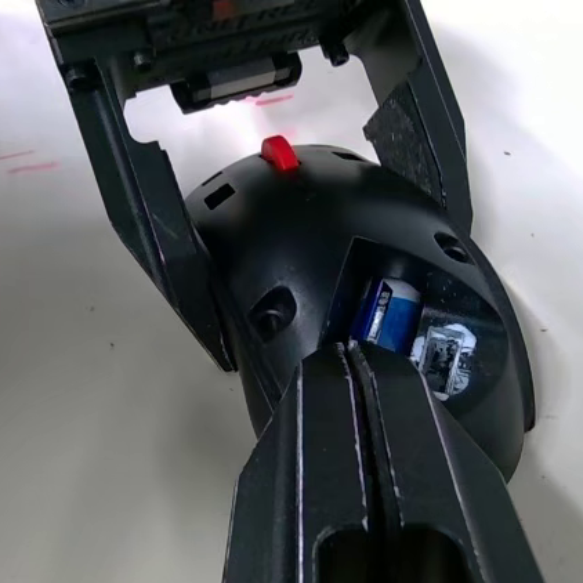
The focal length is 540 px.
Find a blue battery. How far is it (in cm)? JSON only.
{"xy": [387, 318], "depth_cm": 10.3}
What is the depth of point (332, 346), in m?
0.10
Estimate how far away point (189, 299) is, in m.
0.11
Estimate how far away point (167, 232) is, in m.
0.11
